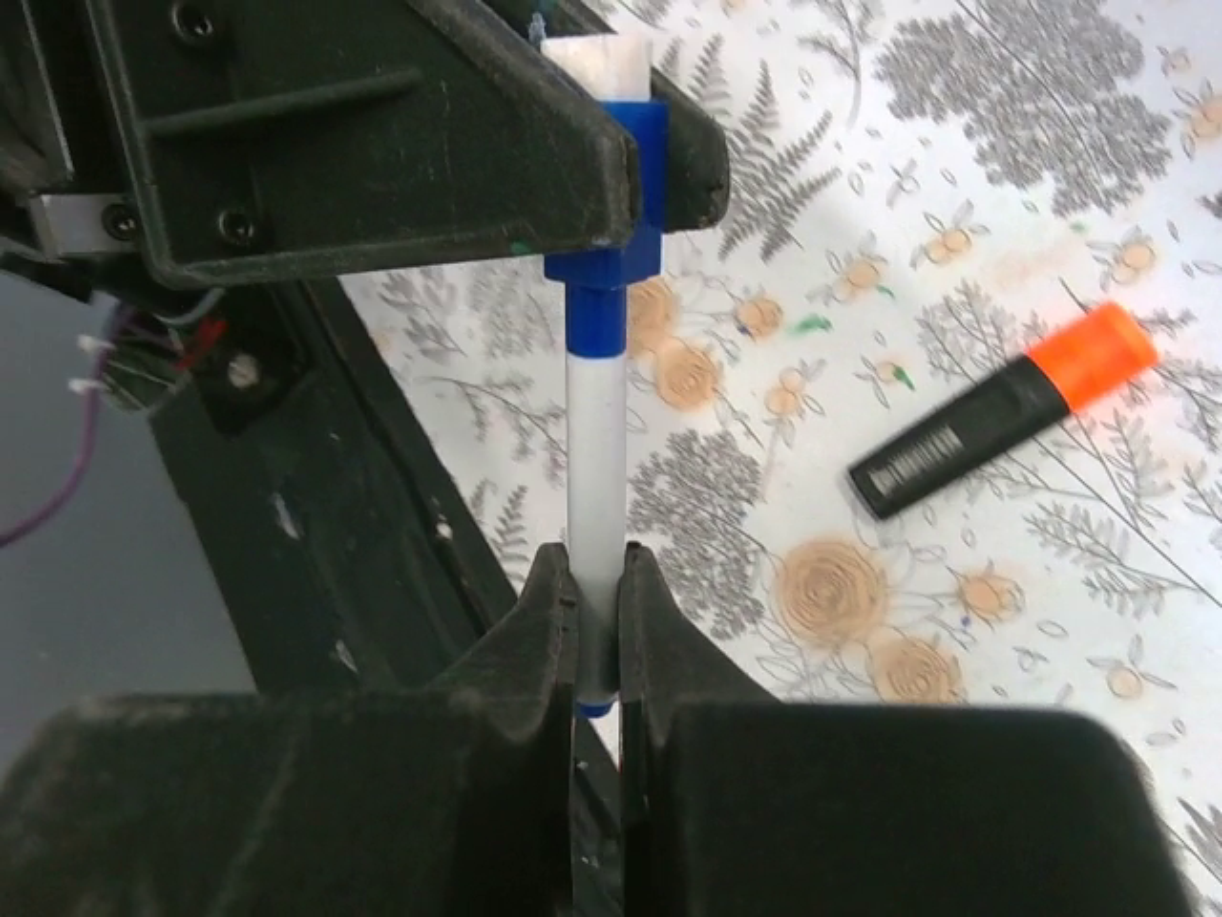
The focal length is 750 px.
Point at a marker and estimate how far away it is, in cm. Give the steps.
Location: (1079, 363)
Opposite edges: (861, 495), (1141, 327)
Span in the image = sqrt((1141 - 861)^2 + (495 - 327)^2) = 327 px
True span ≈ 10.7 cm
Depth = focal length * true span / span in the image = 750 * 10.7 / 327 = 24.5 cm
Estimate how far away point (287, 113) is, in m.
0.114
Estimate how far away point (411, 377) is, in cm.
37.4
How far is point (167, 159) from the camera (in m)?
0.117
